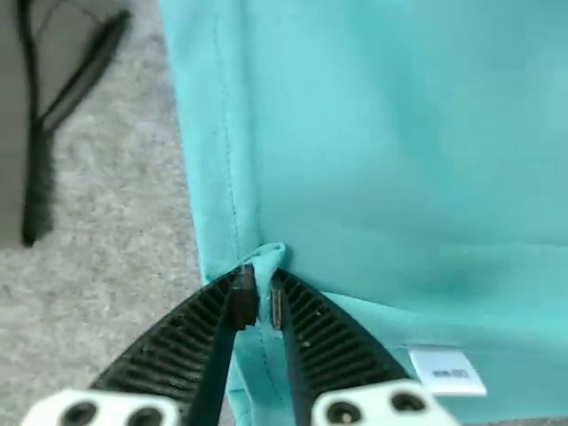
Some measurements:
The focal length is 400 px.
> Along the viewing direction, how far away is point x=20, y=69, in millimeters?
104 mm.
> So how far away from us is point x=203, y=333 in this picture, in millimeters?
96 mm.
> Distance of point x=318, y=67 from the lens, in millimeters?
106 mm.
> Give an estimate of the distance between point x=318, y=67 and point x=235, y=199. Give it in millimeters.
42 mm.
